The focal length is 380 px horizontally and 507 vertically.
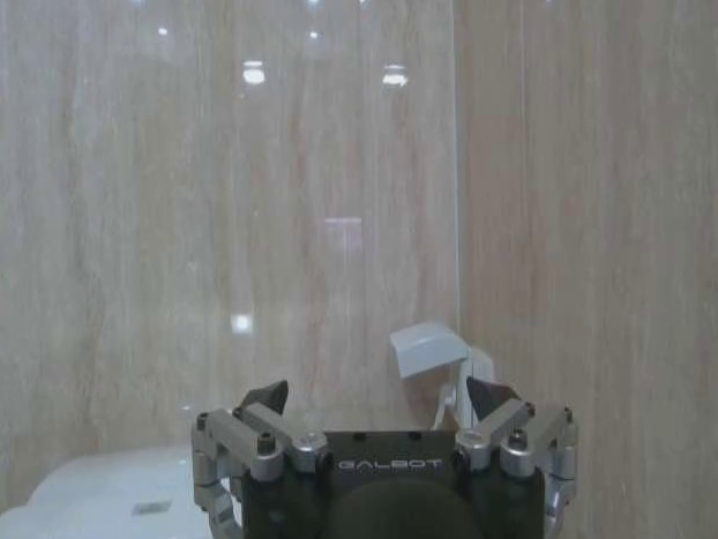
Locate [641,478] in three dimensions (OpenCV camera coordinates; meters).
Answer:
(0.240, 0.133, 0.310)

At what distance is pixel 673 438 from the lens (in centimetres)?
27.9

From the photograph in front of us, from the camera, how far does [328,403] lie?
2.186ft

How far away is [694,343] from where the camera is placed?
26.4cm

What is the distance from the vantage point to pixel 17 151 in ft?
2.153

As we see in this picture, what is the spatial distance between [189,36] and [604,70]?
0.657 m

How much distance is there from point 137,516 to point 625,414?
0.491 metres

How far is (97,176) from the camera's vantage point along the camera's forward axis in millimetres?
665

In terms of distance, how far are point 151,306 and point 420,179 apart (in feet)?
1.674

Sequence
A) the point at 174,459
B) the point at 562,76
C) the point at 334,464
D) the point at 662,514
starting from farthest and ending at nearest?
the point at 174,459, the point at 562,76, the point at 662,514, the point at 334,464

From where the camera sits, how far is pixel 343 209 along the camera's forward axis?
0.686 m

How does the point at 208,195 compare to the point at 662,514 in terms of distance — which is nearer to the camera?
the point at 662,514

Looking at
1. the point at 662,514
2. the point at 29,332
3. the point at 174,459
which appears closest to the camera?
the point at 662,514

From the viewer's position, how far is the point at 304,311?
2.215ft

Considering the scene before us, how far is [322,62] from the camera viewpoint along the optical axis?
699 millimetres

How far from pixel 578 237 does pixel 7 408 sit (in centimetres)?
87.4

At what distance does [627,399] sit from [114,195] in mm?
772

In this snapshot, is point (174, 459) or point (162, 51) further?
point (162, 51)

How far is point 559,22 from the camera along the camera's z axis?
42.7 cm

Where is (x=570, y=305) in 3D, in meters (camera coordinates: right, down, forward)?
(0.232, 0.029, 0.405)

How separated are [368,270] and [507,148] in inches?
10.84

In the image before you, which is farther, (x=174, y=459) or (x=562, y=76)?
(x=174, y=459)

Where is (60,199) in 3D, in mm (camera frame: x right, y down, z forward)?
(-517, -92, 658)
